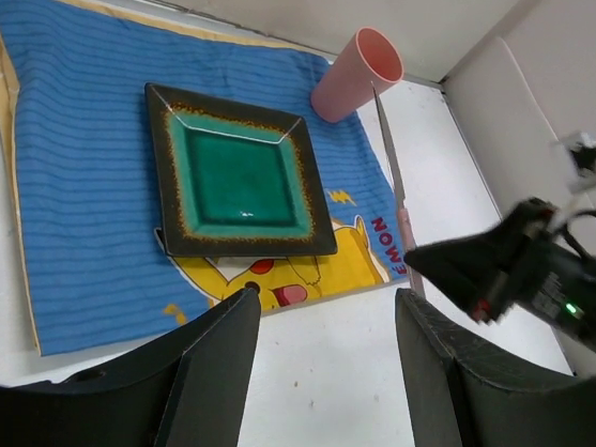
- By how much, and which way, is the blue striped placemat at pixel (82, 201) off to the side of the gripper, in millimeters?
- 230 mm to the left
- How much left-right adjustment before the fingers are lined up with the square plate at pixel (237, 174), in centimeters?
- 11.5 cm to the left
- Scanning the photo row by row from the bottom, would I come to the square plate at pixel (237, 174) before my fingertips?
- no
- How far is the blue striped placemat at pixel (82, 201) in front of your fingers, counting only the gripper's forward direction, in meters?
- ~0.193 m
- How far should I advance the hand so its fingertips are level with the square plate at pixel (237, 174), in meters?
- ~0.296 m
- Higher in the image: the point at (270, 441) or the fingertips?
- the fingertips
